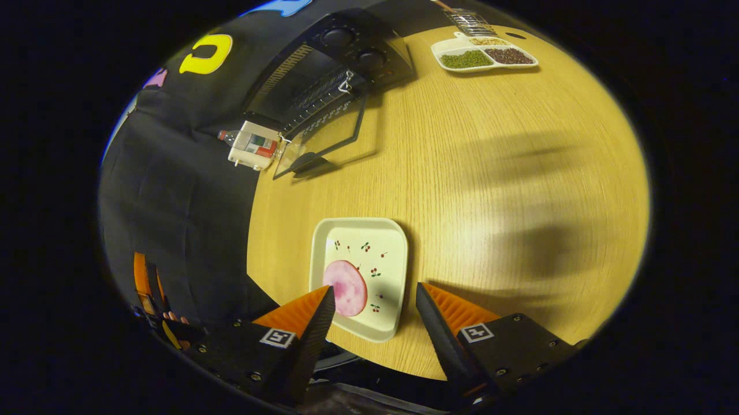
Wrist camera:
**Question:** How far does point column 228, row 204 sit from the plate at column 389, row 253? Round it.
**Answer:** About 81 cm, straight-line.

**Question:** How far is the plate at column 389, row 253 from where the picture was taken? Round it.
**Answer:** 18 cm, roughly.

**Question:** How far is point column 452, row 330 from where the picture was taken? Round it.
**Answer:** Around 7 cm.

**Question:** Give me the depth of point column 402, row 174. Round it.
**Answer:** Roughly 19 cm.

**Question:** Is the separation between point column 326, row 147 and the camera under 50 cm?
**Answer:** Yes

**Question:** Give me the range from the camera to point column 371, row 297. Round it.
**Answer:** Approximately 18 cm.

